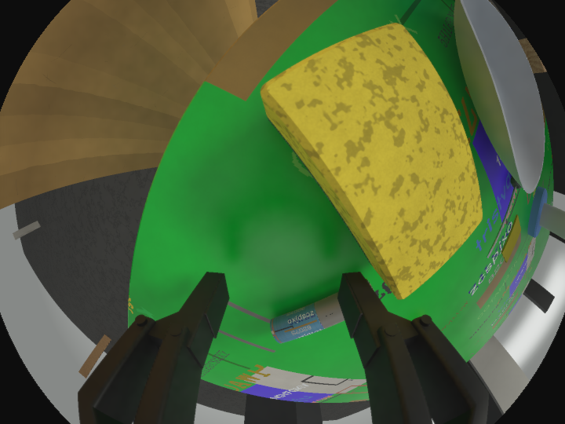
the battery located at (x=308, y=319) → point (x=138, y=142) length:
62.7 cm
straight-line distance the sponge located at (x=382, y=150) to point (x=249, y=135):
5.8 cm
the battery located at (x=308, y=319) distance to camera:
9.3 cm
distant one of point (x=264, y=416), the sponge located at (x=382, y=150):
point (x=264, y=416)
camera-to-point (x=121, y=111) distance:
28.5 cm
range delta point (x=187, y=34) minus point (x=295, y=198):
19.6 cm
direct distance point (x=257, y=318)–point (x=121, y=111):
52.2 cm
